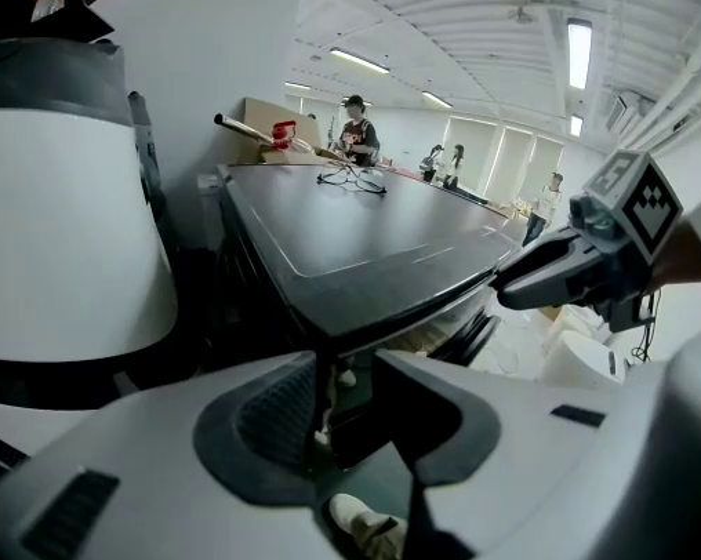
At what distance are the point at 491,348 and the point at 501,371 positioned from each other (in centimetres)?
23.0

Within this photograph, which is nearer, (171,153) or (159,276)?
(159,276)

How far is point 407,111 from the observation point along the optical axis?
5.015 meters

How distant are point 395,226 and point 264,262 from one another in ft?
0.549

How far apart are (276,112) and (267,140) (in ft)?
2.064

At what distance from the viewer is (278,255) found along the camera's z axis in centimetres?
15.9

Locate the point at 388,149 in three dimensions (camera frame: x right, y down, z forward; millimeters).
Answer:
(1246, -4125, 5780)

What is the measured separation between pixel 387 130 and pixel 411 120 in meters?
0.845

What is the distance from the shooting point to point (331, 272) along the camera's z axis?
15.5 cm

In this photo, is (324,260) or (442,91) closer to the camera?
(324,260)

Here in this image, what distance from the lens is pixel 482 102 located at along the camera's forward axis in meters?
3.505

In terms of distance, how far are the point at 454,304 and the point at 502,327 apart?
2127 millimetres

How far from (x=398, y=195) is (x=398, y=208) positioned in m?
0.106

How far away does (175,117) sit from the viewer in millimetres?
740

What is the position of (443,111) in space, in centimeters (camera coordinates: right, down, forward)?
(280.9, -486.4, 462.2)

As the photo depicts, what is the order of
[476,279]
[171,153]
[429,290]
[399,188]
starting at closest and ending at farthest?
[429,290] < [476,279] < [399,188] < [171,153]

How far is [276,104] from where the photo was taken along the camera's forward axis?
1.080 m

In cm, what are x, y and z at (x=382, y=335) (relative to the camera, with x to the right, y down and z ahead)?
(2.2, 3.8, 13.9)

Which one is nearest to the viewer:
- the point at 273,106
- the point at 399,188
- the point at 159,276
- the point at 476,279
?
the point at 476,279

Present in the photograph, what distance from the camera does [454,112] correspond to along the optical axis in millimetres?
4637

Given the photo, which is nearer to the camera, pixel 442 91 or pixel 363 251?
pixel 363 251

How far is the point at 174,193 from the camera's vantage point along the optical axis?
0.999 m

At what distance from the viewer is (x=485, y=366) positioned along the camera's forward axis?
137.2cm
